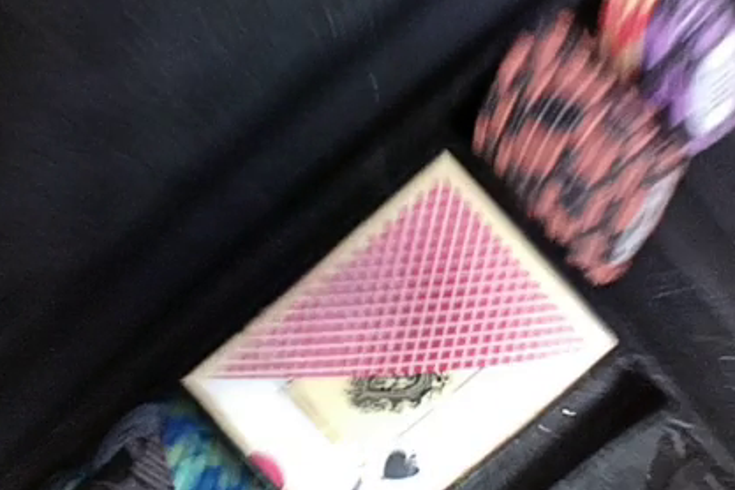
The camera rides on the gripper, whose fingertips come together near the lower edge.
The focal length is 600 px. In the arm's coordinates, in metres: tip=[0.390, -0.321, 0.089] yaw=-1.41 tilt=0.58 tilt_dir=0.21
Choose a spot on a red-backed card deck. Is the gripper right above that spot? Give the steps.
Red-backed card deck: at (432, 334)
Where the gripper would land: (417, 407)
Gap right in the image ≈ 0.003 m
Gap up in the image ≈ 0.019 m
Image right, in the arm's axes = (cos(yaw), sin(yaw)) = (cos(-1.41), sin(-1.41)) = (0.160, -0.987)
Image up, in the arm's axes = (-sin(yaw), cos(yaw)) = (0.987, 0.160)
Move = gap right · image right + gap up · image up = 0.003 · (0.160, -0.987) + 0.019 · (0.987, 0.160) = (0.019, 0.000) m
Goal = tip + move = (0.390, -0.321) + (0.019, 0.000) = (0.409, -0.321) m
Distance to move = √(0.019² + 0.000²) = 0.019 m
Lined up (within 0.02 m)? 0.019 < 0.02, so yes
